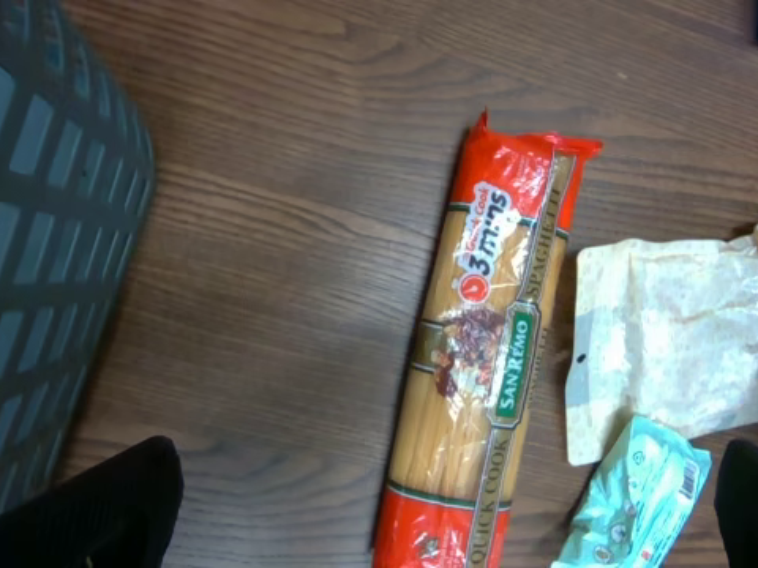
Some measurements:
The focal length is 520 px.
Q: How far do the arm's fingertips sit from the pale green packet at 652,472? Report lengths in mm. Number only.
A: 301
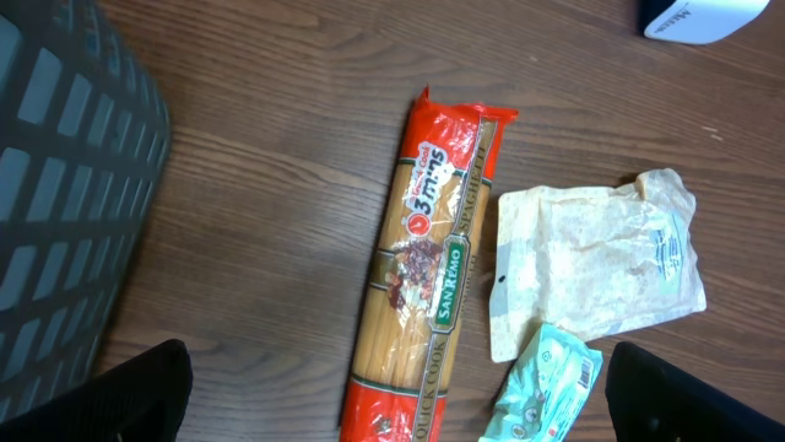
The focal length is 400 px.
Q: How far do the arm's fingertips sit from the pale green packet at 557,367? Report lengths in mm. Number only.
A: 301
